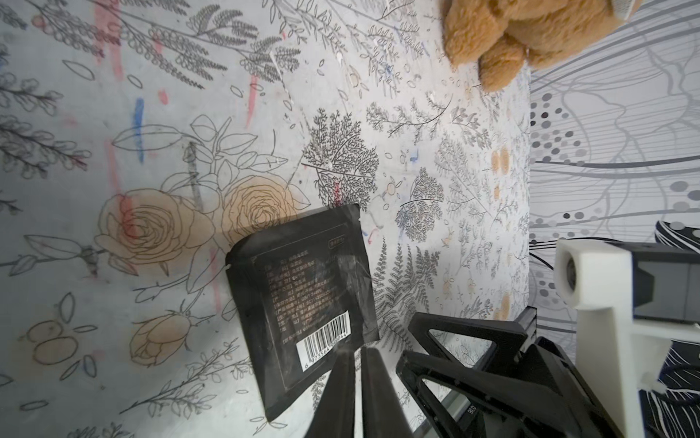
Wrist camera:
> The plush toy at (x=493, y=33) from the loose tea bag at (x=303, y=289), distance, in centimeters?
25.5 cm
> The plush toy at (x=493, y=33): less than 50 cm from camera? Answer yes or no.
yes
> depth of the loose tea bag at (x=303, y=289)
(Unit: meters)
0.129 m
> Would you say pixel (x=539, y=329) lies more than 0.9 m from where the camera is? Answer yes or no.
no
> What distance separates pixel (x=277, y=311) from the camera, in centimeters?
12.1 cm
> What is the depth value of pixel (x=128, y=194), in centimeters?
8.7 cm
